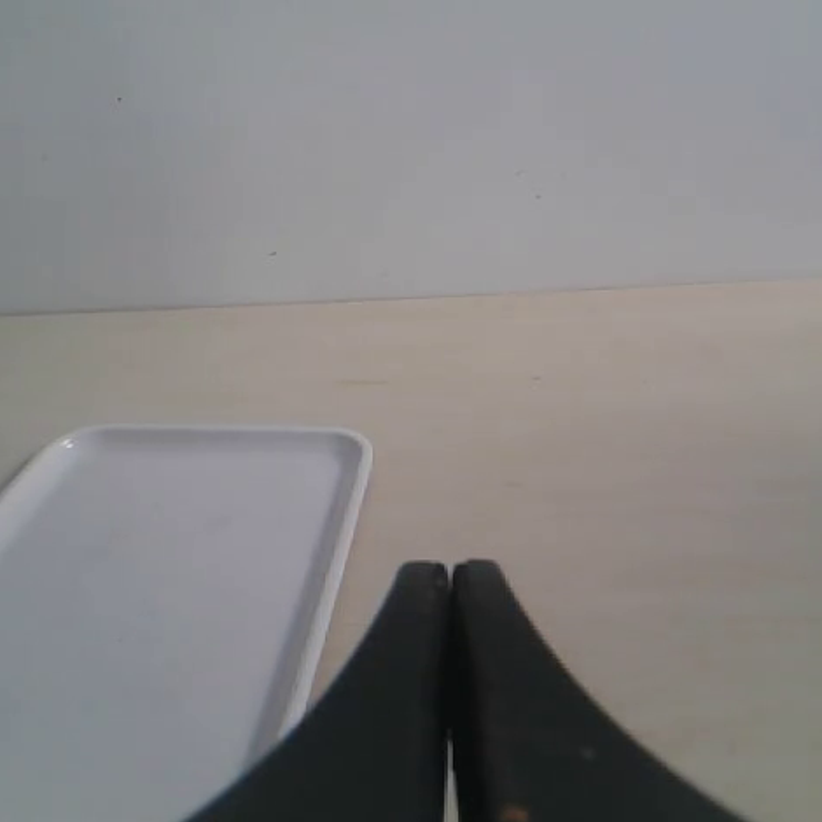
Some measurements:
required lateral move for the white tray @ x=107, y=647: left
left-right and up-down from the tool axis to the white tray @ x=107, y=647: 0.145 metres to the left / 0.165 metres down
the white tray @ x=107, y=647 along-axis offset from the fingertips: 0.216 metres
